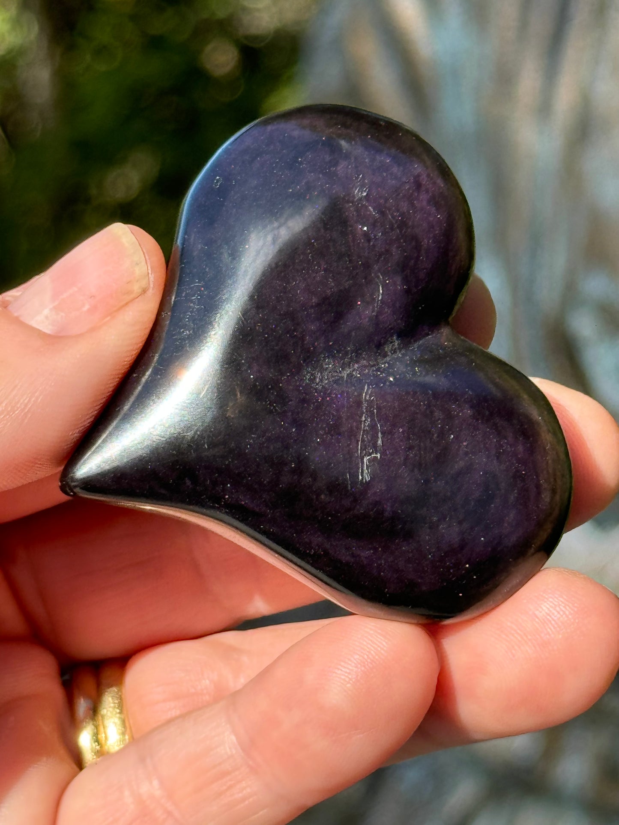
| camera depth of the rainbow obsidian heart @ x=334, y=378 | 14 centimetres |
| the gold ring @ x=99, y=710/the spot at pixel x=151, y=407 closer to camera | the spot at pixel x=151, y=407 |
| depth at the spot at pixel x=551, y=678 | 14 centimetres |
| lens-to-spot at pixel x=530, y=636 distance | 14 centimetres |
